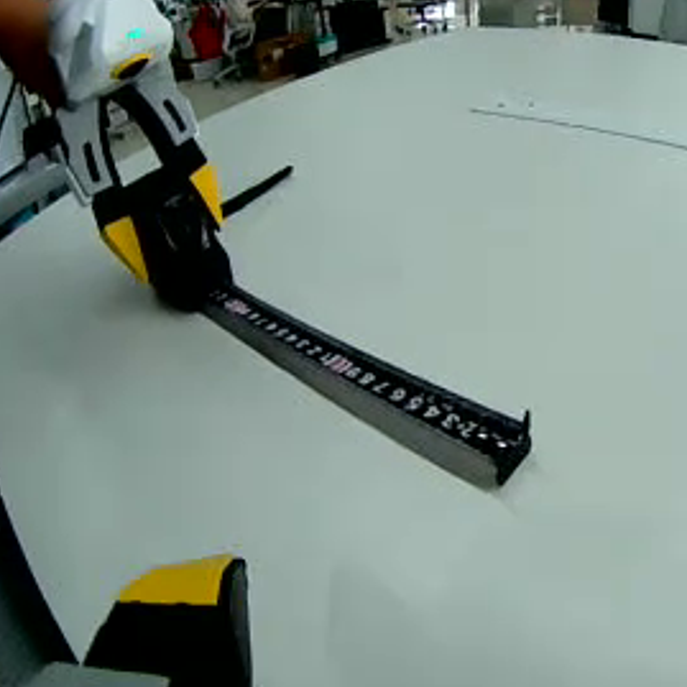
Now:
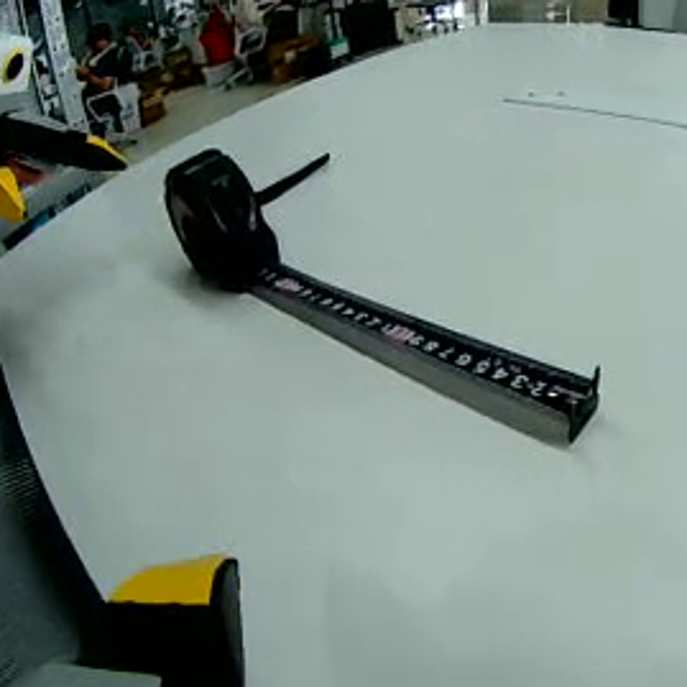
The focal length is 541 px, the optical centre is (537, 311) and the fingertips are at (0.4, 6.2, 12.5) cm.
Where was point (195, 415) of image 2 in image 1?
[142, 438]
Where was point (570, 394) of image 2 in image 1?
[499, 438]
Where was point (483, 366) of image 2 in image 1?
[416, 402]
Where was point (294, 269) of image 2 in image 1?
[244, 290]
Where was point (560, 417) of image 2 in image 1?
[488, 461]
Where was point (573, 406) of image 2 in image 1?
[502, 450]
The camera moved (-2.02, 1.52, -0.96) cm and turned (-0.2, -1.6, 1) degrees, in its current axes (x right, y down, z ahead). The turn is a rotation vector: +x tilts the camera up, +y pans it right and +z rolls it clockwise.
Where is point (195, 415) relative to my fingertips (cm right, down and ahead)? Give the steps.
In image 1: (142, 438)
Lens distortion: too large to triangulate
Depth by eye: about 23.2 cm
Right of the camera: about -17.4 cm
Down from the camera: about 5.2 cm
From the fingertips = (right, down, depth) - fingertips = (-17.4, 5.2, 23.2) - (0.4, 6.2, 12.5) = (-17.8, -1.0, 10.7) cm
Between the fingers? no
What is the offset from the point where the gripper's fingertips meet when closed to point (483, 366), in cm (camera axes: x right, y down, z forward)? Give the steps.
In image 1: (416, 402)
Lens distortion: small
Corrected for the turn = (416, 402) rotated by (0.2, 1.6, -1) degrees = (433, 401)
Parallax in x = 433 - 483 = -50 px
Pixels from centre = 433 - 537 = -104 px
Depth = (focal length * move right - pixels from centre * move ahead) / parallax = (541 * (-2.02) - (-104) * (-0.96)) / (-50) = (-1092.82 - 99.84) / (-50) = -1192.66 / (-50) = 23.9 cm
Right of the camera = (x - centre x) * depth / focal length = (483 - 537) * 23.9 / 541 = -2.4 cm
Down from the camera = (y - centre y) * depth / focal length = (366 - 311) * 23.9 / 541 = 2.4 cm
From the fingertips = (right, down, depth) - fingertips = (-2.4, 2.4, 23.9) - (0.4, 6.2, 12.5) = (-2.8, -3.8, 11.4) cm
Between the fingers? no
